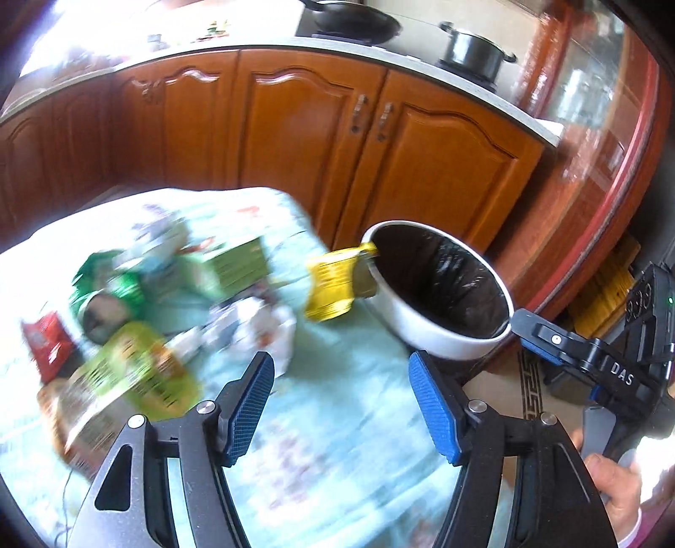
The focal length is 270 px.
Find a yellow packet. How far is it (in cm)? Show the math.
Location: (331, 290)
Endpoints: (332, 251), (349, 311)
Span in pixels = sqrt((349 - 332)**2 + (311 - 251)**2) = 62 px
Real span ~ 4.4 cm
Depth = focal length * real span / span in pixels = 270 * 4.4 / 62 = 19.2 cm
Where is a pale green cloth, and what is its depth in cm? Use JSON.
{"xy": [337, 421], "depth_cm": 16.6}
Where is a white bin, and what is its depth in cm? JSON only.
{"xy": [446, 337], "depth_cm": 20.5}
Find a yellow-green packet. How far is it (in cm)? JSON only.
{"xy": [139, 374], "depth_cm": 12.9}
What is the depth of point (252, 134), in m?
0.70
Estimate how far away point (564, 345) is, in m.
0.11
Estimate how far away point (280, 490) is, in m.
0.12
